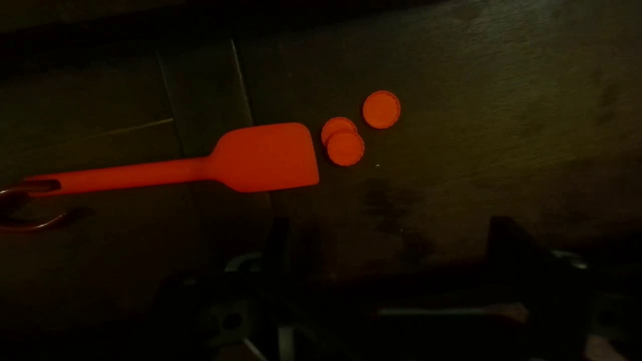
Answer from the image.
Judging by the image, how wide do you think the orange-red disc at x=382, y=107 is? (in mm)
The width across the orange-red disc at x=382, y=107 works out to 32 mm.
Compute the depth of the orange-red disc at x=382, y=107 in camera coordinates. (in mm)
The range from the camera to the orange-red disc at x=382, y=107 is 308 mm.
